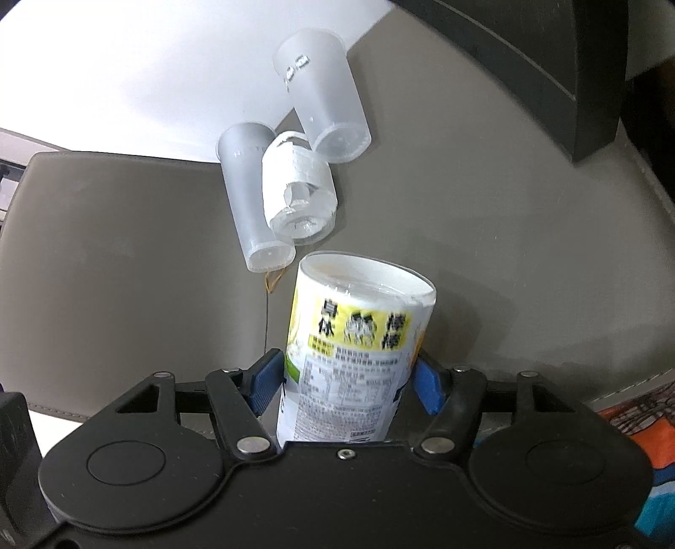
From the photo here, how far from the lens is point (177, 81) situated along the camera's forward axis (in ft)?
1.108

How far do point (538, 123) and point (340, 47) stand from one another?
224 millimetres

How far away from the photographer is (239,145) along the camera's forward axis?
0.334 m

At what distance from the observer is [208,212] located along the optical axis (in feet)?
1.352

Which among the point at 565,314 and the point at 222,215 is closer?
the point at 565,314

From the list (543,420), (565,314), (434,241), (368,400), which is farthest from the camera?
(434,241)

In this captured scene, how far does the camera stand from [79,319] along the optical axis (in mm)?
264

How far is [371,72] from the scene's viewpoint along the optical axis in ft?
0.936

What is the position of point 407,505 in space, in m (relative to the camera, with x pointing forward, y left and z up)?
(0.042, -0.010, -0.037)

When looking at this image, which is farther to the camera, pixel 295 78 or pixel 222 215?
pixel 222 215

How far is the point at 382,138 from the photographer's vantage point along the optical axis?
260 millimetres

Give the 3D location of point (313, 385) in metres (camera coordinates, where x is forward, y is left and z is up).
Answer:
(0.113, 0.012, -0.039)

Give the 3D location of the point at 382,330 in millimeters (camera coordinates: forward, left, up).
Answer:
(102, -12, -16)

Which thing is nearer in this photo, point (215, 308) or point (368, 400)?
point (368, 400)

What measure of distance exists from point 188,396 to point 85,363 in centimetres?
29.8

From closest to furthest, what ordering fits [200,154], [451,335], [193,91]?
[451,335]
[193,91]
[200,154]

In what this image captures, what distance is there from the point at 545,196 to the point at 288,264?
253 millimetres

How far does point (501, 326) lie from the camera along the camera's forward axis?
16.2cm

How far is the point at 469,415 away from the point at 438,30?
1.048 feet

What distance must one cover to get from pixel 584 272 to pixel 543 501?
141 mm

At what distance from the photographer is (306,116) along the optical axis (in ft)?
0.873

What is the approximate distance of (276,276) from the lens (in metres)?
0.343

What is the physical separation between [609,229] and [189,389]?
204 millimetres
